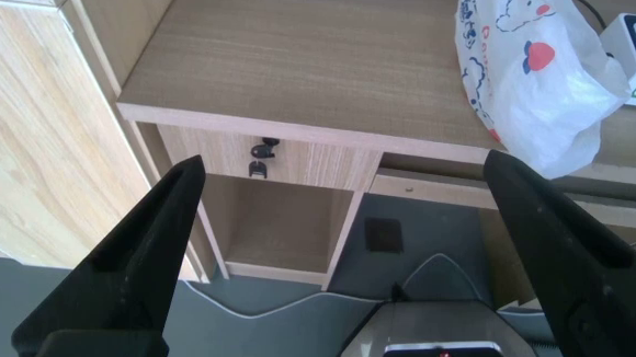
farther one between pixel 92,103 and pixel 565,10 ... pixel 92,103
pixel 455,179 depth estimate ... 507 mm
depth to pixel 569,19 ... 344 mm
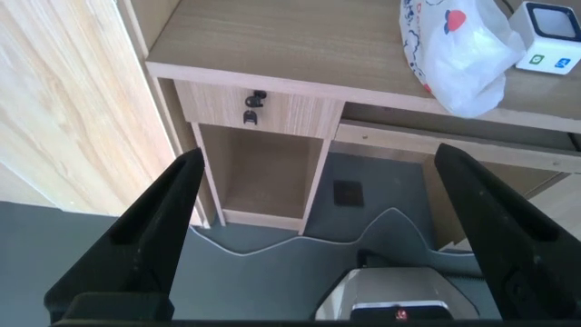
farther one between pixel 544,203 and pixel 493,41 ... pixel 544,203
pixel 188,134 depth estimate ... 659 mm
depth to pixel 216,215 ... 1061 mm
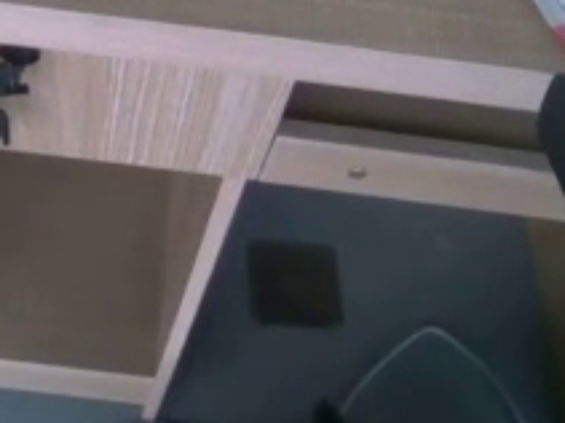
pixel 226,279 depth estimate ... 1115 mm
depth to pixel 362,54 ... 418 mm
